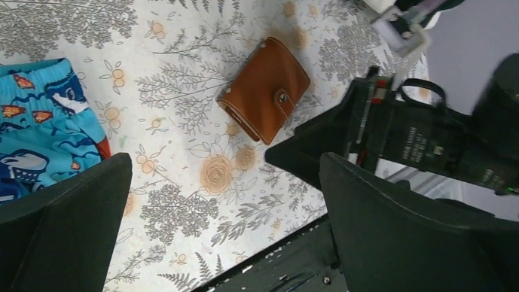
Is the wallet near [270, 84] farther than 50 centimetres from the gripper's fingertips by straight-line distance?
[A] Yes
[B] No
B
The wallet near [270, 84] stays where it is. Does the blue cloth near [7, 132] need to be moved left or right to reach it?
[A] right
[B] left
A
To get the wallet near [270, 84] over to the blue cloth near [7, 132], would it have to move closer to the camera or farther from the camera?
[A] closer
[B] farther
A
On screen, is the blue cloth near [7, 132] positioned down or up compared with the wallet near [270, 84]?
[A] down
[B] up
A
